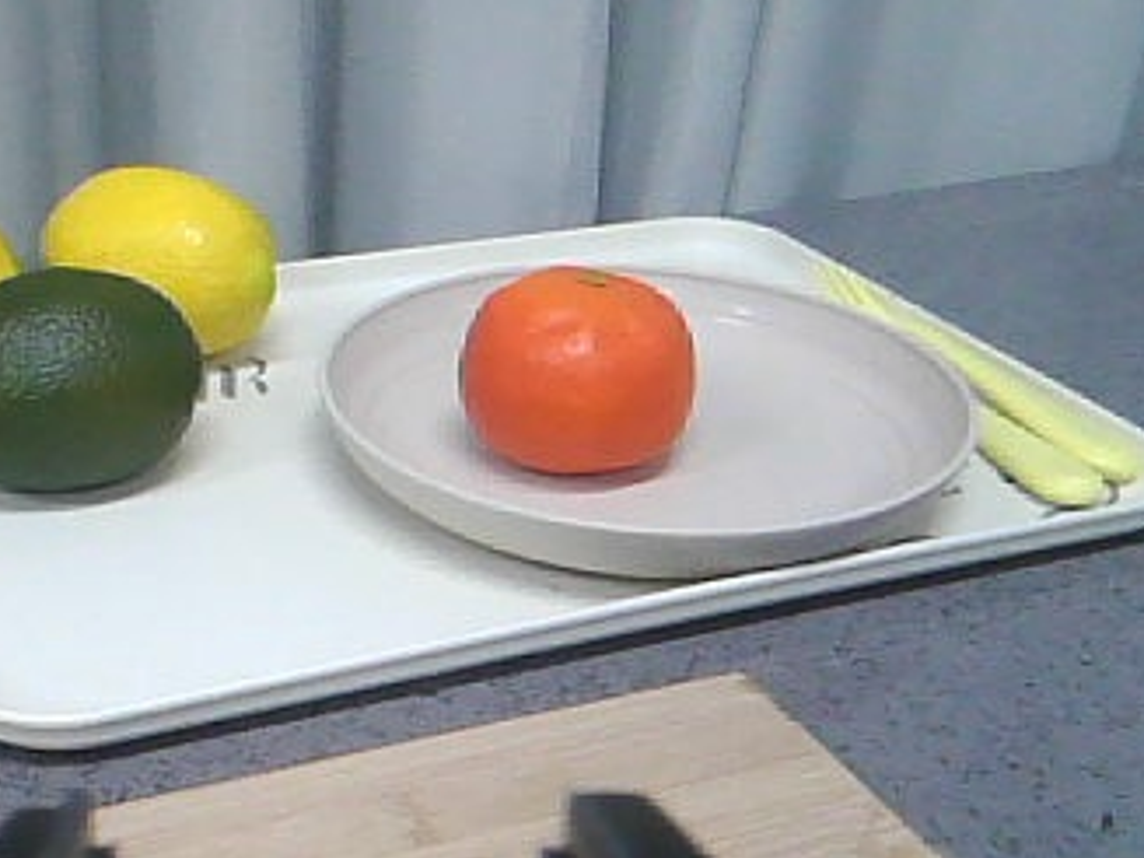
Query: Picture-wise, is the white tray @ 243,583 up or down from the off-white plate @ 827,436?
Result: down
Query: Which direction in the image, down or up, should the white tray @ 243,583 be moved toward the orange @ 578,365?
Result: up
Query: Is the orange @ 578,365 narrow enough for a 3.9 centimeters grip? True or false?
Result: false
Query: relative to the off-white plate @ 827,436, is the orange @ 578,365 left or right in the picture?
Result: left
Query: Right or left? Which way must the white tray @ 243,583 be moved for it to appear horizontally centred in the photo?
Result: right
